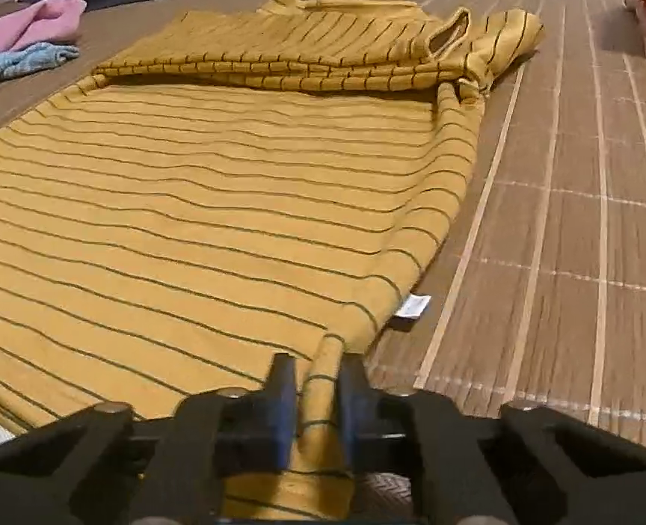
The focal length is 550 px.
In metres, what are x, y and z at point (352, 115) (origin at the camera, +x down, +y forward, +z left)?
(-0.085, 0.315, -0.017)

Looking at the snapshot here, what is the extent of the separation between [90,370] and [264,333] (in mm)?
61

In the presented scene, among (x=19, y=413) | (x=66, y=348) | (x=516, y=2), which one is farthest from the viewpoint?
(x=516, y=2)

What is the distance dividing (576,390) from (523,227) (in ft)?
0.288

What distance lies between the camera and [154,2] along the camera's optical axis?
0.829m

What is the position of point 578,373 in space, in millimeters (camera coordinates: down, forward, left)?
(36, 161, -81)

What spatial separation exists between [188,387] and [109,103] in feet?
0.965

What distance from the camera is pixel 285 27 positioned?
0.430 meters

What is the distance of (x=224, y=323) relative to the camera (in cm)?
18.9

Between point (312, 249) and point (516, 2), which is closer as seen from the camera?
point (312, 249)

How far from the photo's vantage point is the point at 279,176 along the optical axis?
267 millimetres

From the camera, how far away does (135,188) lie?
0.896 ft

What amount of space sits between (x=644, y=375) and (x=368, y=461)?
0.376 feet

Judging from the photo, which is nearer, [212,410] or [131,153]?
[212,410]

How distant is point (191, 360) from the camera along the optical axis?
0.576 ft

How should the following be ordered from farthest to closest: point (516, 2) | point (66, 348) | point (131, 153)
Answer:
1. point (516, 2)
2. point (131, 153)
3. point (66, 348)

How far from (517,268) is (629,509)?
0.158m

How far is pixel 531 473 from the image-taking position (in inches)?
2.85

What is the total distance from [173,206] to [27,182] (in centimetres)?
11.5

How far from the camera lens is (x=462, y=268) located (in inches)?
8.27

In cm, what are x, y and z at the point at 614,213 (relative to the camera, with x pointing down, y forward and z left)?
(-2.1, 22.6, -13.1)

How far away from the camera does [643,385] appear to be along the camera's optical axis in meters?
0.153

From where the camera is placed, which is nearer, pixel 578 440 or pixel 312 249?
pixel 578 440
